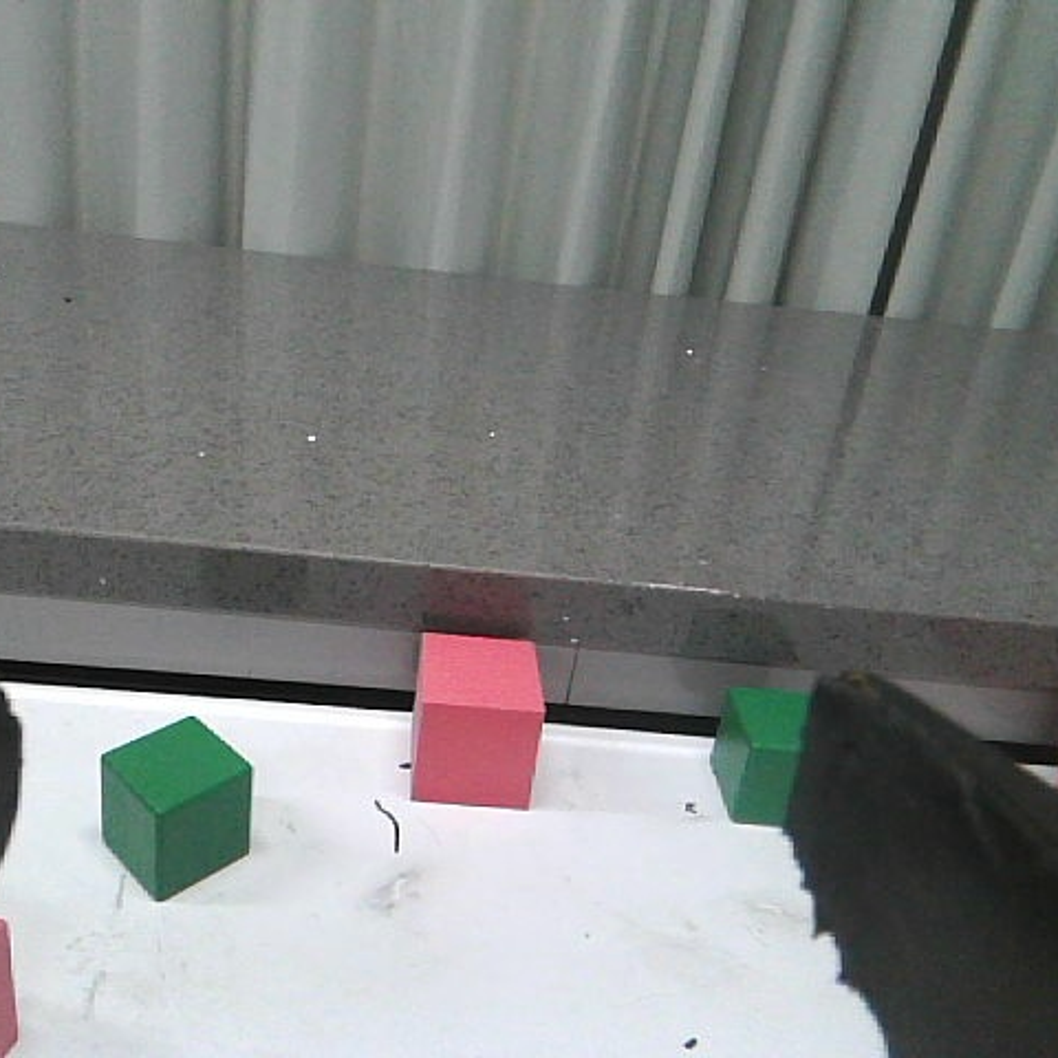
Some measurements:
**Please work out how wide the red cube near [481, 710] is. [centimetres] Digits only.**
6.0

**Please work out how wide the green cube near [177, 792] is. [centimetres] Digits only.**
7.5

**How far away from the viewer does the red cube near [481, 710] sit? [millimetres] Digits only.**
510

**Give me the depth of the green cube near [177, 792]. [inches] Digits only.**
17.9

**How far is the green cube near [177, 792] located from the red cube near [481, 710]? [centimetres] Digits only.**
14.3

